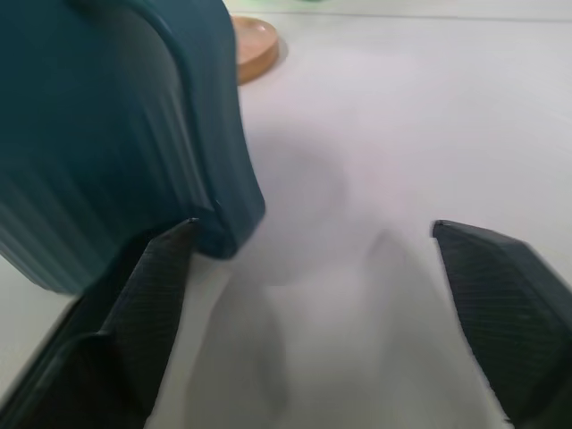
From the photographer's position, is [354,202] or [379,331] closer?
[379,331]

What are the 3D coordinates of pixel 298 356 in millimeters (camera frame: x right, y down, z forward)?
(5, 43, 106)

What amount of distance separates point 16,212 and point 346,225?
10.6cm

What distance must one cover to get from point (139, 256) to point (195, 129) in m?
0.030

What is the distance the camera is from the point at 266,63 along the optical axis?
246 mm

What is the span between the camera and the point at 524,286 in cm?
6.3

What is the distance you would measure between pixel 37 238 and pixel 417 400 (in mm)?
107

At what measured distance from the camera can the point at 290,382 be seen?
0.100 m

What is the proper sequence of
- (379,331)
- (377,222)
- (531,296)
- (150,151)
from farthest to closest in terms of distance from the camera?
(377,222), (379,331), (150,151), (531,296)

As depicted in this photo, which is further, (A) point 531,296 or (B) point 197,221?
(B) point 197,221

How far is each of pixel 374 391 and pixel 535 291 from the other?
0.052 meters

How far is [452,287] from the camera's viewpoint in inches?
3.54

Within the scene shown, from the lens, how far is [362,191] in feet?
0.507

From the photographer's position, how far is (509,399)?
6.7 centimetres

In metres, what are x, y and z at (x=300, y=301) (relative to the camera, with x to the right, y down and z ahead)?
(0.006, 0.029, 0.118)

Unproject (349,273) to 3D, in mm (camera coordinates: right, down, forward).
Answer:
(24, 21, 124)

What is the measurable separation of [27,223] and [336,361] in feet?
0.298

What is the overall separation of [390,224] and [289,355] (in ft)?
0.214

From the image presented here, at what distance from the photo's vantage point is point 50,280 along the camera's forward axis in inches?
4.25

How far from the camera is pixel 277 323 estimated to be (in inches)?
4.47

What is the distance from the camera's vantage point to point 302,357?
105 mm

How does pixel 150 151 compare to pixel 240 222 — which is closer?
pixel 150 151

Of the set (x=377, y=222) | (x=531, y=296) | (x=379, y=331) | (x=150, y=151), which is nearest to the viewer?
(x=531, y=296)
